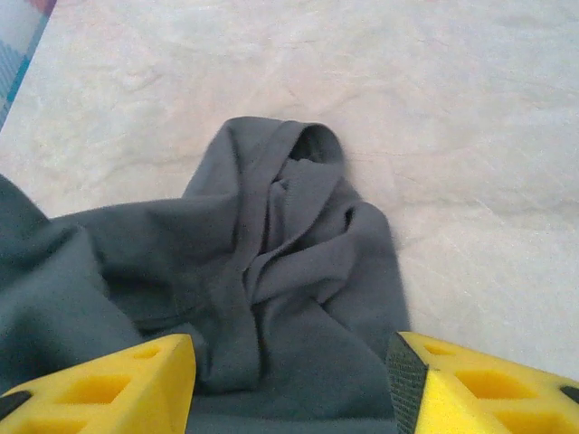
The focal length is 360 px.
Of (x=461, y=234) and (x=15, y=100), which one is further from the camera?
(x=15, y=100)

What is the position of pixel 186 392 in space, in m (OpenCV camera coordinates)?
(-0.025, 0.044, 0.089)

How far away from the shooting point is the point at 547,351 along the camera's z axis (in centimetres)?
21.5

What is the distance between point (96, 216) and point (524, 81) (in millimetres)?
314

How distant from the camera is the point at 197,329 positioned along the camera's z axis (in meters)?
0.25

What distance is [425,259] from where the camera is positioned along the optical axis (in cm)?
25.7

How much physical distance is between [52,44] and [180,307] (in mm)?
552

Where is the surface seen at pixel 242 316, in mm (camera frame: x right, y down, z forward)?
(-30, 68, 249)

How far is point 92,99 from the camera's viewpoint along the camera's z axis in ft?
1.59

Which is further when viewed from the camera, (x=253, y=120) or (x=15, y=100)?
(x=15, y=100)

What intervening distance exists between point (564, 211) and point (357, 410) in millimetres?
186

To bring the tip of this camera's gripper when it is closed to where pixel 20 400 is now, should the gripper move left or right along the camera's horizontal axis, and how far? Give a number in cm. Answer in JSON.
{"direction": "left", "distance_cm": 4.8}

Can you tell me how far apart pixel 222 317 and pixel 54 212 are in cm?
33.4

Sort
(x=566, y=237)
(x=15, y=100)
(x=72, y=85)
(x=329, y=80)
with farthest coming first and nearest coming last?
1. (x=15, y=100)
2. (x=72, y=85)
3. (x=329, y=80)
4. (x=566, y=237)

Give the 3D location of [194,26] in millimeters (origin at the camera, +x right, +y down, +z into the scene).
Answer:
(-111, -235, 432)

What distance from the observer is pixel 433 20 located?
0.30 m

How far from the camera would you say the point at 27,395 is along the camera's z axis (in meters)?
0.06

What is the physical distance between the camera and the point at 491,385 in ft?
0.23

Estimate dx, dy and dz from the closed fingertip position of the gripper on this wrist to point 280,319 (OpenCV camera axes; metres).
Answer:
(-0.004, 0.035, 0.152)

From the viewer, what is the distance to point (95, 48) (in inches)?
20.23

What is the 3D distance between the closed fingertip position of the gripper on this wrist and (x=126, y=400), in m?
0.04

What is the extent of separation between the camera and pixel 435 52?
0.964 ft

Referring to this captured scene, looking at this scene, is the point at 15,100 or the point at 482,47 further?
the point at 15,100

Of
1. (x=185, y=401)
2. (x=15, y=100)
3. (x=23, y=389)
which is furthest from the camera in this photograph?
(x=15, y=100)

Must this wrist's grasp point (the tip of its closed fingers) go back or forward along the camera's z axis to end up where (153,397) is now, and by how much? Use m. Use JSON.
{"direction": "back", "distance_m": 0.025}

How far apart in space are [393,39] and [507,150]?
14.1 cm

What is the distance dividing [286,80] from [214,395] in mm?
285
